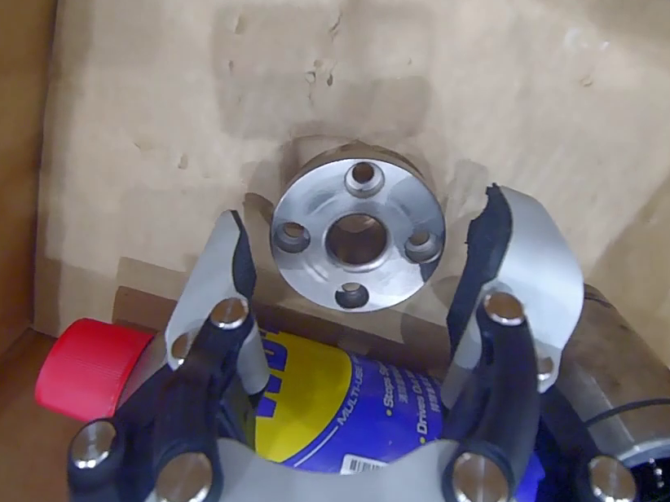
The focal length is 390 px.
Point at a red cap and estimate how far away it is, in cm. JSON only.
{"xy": [89, 366], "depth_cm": 12.4}
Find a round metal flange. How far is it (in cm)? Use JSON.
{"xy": [356, 241], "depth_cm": 13.0}
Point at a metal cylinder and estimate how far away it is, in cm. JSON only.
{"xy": [645, 421], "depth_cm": 9.7}
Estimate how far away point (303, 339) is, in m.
0.15
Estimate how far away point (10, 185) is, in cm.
12.8
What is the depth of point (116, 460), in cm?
6.7
